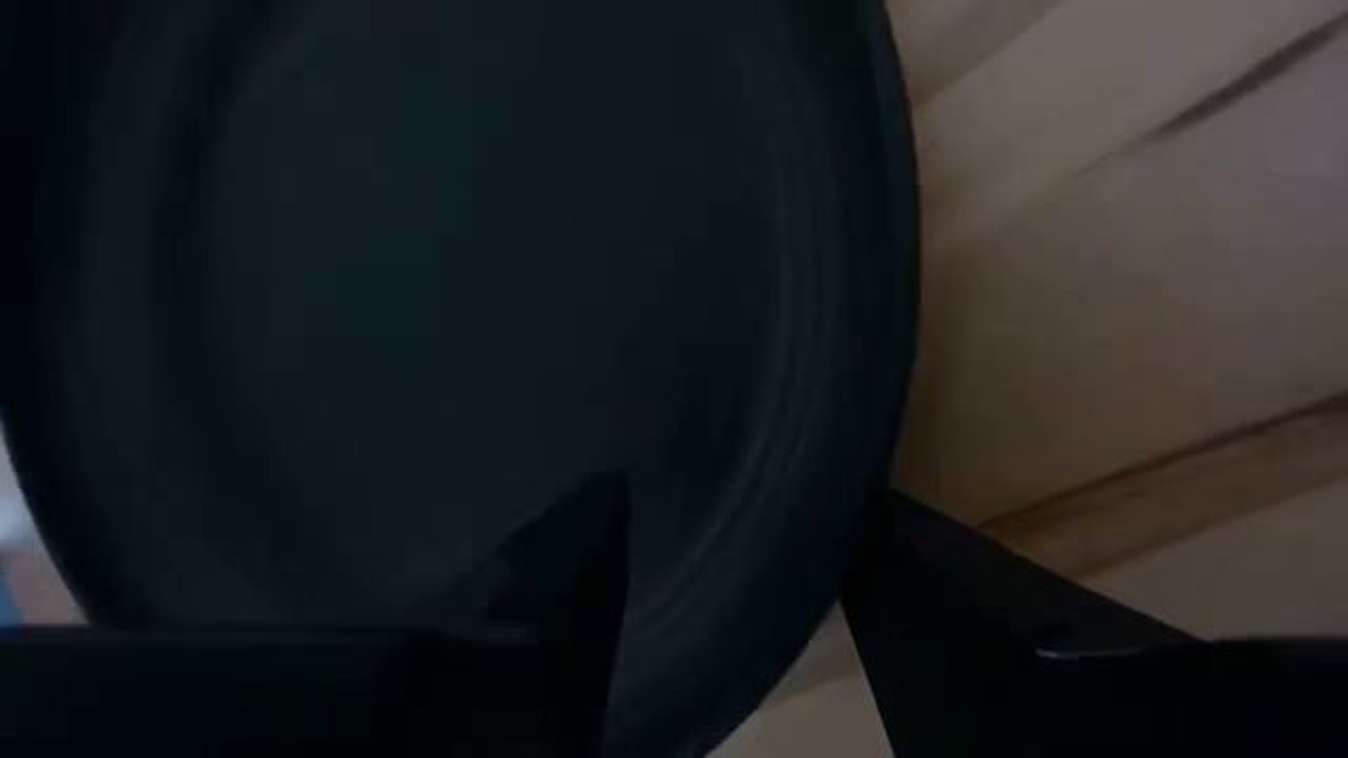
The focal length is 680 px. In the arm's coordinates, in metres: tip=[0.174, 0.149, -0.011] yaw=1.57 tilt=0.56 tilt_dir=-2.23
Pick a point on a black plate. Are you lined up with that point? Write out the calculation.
Black plate: pixel (460, 253)
Spot straight below the gripper: (742, 505)
Error right in the picture ~ -0.055 m
Error up in the picture ~ 0.045 m
Picture right, in the arm's axes = (cos(yaw), sin(yaw)) = (cos(1.57), sin(1.57)) = (0.001, 1.000)
Picture up, in the arm's axes = (-sin(yaw), cos(yaw)) = (-1.000, 0.001)
Move = error right * picture right + error up * picture up = -0.055 * (0.001, 1.000) + 0.045 * (-1.000, 0.001) = (-0.045, -0.055) m
Target = tip + move = (0.174, 0.149) + (-0.045, -0.055) = (0.129, 0.094) m
Distance to move = sqrt((-0.045)**2 + (-0.055)**2) = 0.071 m
Lined up (within 0.02 m)? 0.071 >= 0.02, so no
